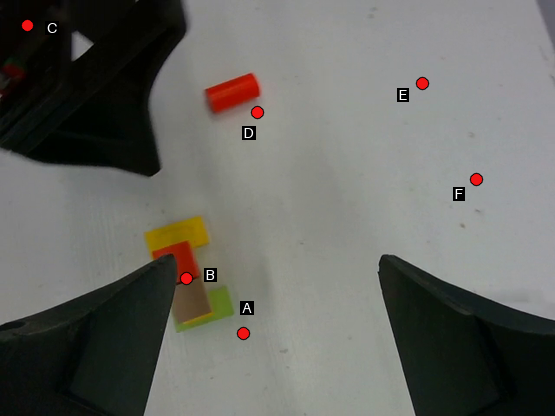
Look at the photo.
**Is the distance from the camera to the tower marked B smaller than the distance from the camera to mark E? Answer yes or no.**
yes

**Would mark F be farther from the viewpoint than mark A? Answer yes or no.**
yes

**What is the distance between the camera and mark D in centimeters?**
34.0

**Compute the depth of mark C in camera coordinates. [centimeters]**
13.5

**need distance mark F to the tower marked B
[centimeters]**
32.2

